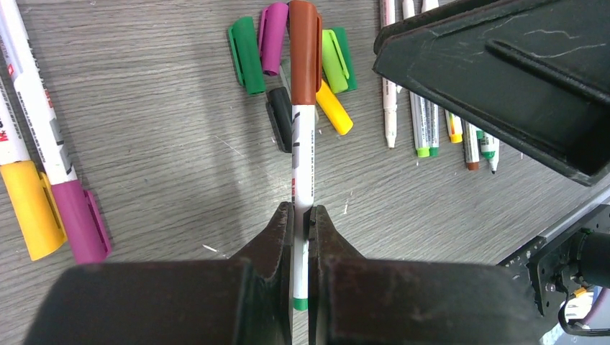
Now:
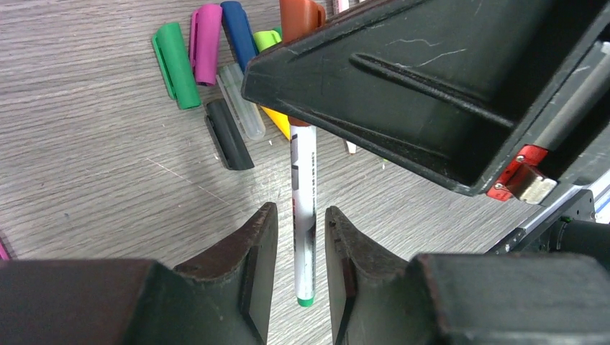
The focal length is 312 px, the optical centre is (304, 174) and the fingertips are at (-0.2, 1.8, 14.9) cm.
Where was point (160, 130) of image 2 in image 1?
[228, 111]
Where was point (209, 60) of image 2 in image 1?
[275, 52]
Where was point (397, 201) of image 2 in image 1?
[428, 197]
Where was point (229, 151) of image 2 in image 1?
[287, 135]
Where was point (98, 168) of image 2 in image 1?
[175, 141]
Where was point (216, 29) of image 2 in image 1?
[283, 25]
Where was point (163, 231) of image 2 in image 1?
[224, 204]
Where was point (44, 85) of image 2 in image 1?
[138, 64]
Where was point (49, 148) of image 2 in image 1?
[137, 119]
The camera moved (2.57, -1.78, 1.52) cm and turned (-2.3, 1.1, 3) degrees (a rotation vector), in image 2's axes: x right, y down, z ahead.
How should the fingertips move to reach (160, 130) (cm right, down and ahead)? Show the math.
Match in image 1: (228, 111)
Lens distortion: small
With the camera's turn undone = (228, 111) rotated by (2.3, -1.1, -3) degrees = (217, 102)
Shift in x = 217 - 160 = 57 px
Pixels from centre = 217 - 304 = -87 px
Depth = (focal length × move right - pixels from centre × move ahead) / shift = (312 × 2.57 - (-87) × 1.52) / 57 = (801.84 - (-132.24)) / 57 = 934.08 / 57 = 16.4 cm
Right of the camera = (x - centre x) × depth / focal length = (160 - 304) × 16.4 / 312 = -7.6 cm
Down from the camera = (y - centre y) × depth / focal length = (130 - 174) × 16.4 / 312 = -2.3 cm
From the fingertips = (right, down, depth) - fingertips = (-7.6, -2.3, 16.4) - (-0.2, 1.8, 14.9) = (-7.4, -4.1, 1.5) cm
Would closing now pinch that exact spot? no
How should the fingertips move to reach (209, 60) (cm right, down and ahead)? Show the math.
Match in image 1: (275, 52)
Lens distortion: small
With the camera's turn undone = (275, 52) rotated by (2.3, -1.1, -3) degrees = (262, 39)
Shift in x = 262 - 209 = 53 px
Pixels from centre = 262 - 304 = -42 px
Depth = (focal length × move right - pixels from centre × move ahead) / shift = (312 × 2.57 - (-42) × 1.52) / 53 = (801.84 - (-63.84)) / 53 = 865.68 / 53 = 16.3 cm
Right of the camera = (x - centre x) × depth / focal length = (209 - 304) × 16.3 / 312 = -5.0 cm
Down from the camera = (y - centre y) × depth / focal length = (60 - 174) × 16.3 / 312 = -6.0 cm
From the fingertips = (right, down, depth) - fingertips = (-5.0, -6.0, 16.3) - (-0.2, 1.8, 14.9) = (-4.8, -7.8, 1.4) cm
Would closing now pinch that exact spot? no
